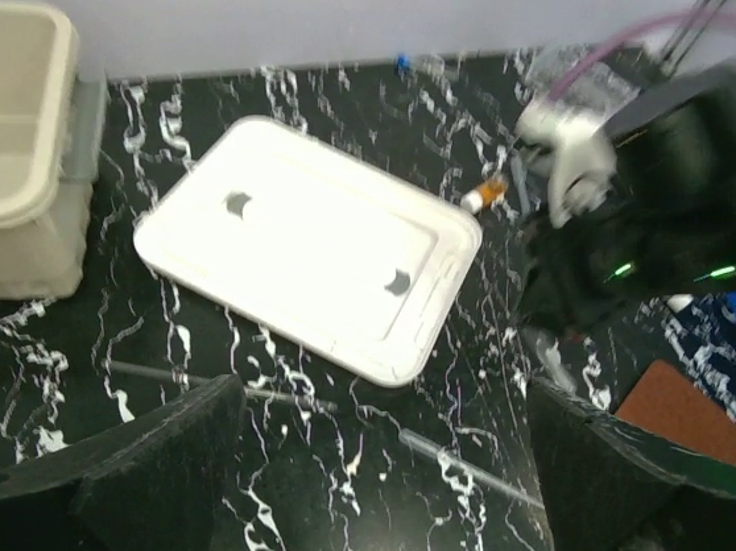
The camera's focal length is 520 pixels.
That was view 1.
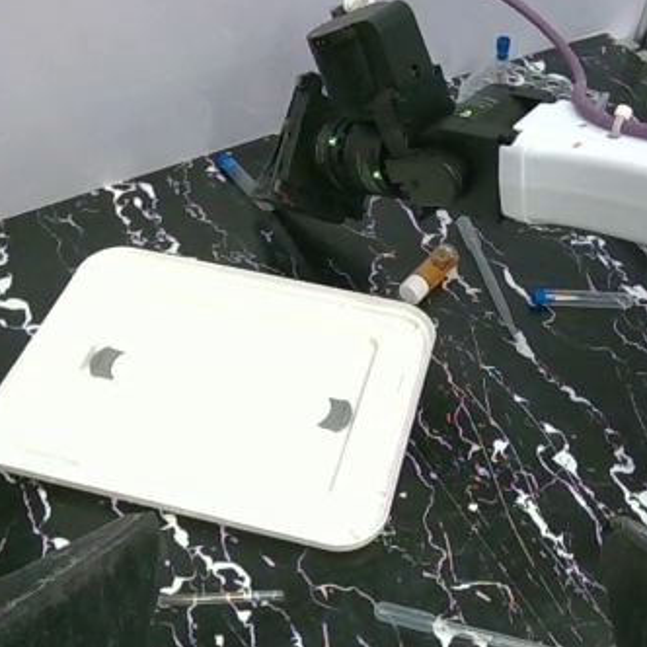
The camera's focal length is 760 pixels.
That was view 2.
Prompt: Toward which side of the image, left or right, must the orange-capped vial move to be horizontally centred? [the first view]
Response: Left.

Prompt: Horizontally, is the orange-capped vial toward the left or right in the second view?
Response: Right.

